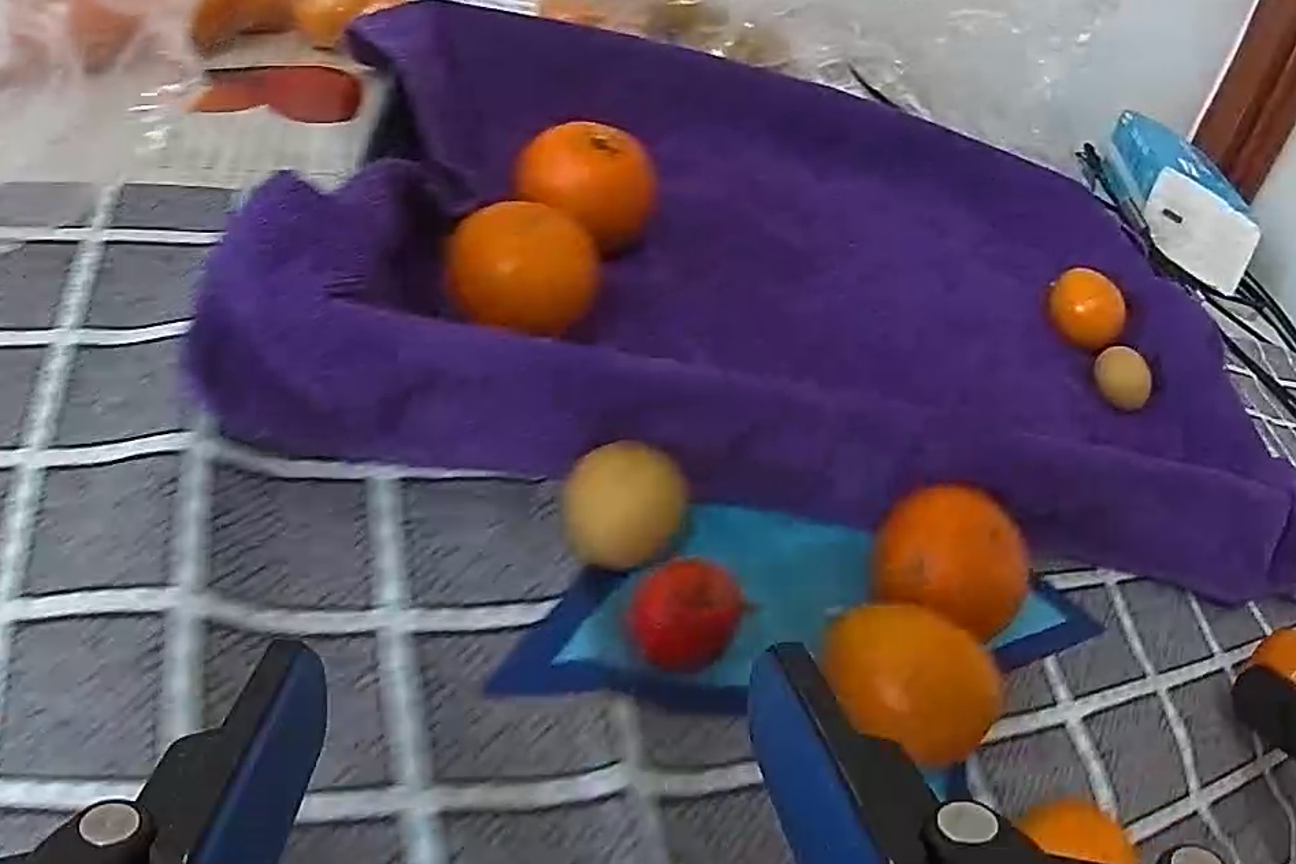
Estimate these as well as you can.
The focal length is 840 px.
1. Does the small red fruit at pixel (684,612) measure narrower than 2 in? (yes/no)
yes
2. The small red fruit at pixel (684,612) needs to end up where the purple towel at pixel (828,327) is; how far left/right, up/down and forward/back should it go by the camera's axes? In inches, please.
right by 2.5 in, up by 2.7 in, forward by 3.7 in
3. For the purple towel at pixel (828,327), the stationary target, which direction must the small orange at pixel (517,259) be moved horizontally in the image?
right
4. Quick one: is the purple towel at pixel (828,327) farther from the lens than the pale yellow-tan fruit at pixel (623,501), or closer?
farther
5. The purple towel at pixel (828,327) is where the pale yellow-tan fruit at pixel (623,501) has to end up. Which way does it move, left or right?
right
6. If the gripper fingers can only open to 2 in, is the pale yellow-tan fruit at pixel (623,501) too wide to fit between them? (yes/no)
no
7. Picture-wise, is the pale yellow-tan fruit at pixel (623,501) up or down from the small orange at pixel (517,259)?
down
